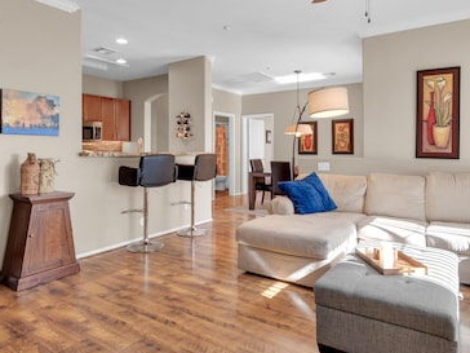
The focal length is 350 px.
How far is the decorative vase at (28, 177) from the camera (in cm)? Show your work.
Opposite edges: (30, 152), (29, 196)
Physical size ≈ 37.6 cm
Apparent size = √((30 - 29)² + (196 - 152)²) = 44 px
Distance from the camera = focal length × physical size / apparent size = 350 × 37.6 / 44 = 299.1 cm
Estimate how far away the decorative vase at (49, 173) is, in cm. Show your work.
Opposite edges: (48, 158), (48, 192)
Physical size ≈ 31.2 cm
Apparent size = 192 - 158 = 34 px
Distance from the camera = focal length × physical size / apparent size = 350 × 31.2 / 34 = 321.2 cm
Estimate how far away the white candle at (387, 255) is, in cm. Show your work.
Opposite edges: (387, 242), (386, 268)
Physical size ≈ 16.0 cm
Apparent size = √((387 - 386)² + (268 - 242)²) = 26 px
Distance from the camera = focal length × physical size / apparent size = 350 × 16.0 / 26 = 215.4 cm
